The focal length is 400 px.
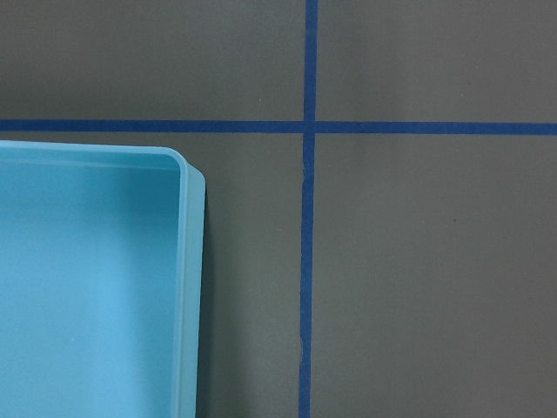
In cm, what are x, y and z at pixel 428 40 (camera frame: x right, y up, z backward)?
(12.9, 14.4, -34.6)

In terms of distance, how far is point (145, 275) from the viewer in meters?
0.35

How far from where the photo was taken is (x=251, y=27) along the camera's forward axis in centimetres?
34.7

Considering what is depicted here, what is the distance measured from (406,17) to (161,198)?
26.4 centimetres

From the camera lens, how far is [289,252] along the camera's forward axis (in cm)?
35.5

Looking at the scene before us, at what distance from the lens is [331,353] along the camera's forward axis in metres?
0.36

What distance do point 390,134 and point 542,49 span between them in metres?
0.15

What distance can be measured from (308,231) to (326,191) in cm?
3.9

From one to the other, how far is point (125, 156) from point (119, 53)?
124 mm

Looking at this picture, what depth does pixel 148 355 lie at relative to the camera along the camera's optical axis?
35.6cm

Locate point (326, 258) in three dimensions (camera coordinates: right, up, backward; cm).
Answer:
(4.2, -4.5, -35.5)

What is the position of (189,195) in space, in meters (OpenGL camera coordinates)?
(-0.058, 0.008, -0.261)

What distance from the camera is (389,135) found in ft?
1.15

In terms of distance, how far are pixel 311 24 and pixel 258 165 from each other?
129mm

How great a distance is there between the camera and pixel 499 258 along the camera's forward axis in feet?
1.16

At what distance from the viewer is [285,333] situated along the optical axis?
14.09 inches

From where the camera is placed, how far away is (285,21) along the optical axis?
0.35 m

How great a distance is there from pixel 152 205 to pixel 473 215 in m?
0.28
